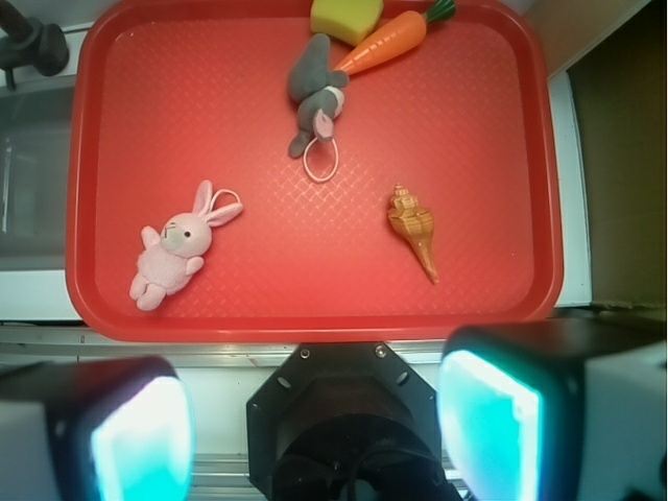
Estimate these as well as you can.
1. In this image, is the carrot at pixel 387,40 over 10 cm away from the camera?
yes
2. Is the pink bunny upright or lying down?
Lying down
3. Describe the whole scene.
A red tray holds a pink plush bunny, a grey plush toy, a toy carrot, a yellow-green block-like item and a golden-brown spiral shell-shaped object. Part of a grey basin with a dark fixture is visible at the left. Dark gripper parts with glowing cyan-white areas appear along the bottom.
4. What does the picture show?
A top-down view of a red tray with small plush toys and a few other small items, seen above a gripper.
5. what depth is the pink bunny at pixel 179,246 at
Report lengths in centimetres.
roughly 25 cm
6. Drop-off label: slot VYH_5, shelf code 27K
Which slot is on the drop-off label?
VYH_5
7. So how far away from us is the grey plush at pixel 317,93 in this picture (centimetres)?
roughly 25 cm
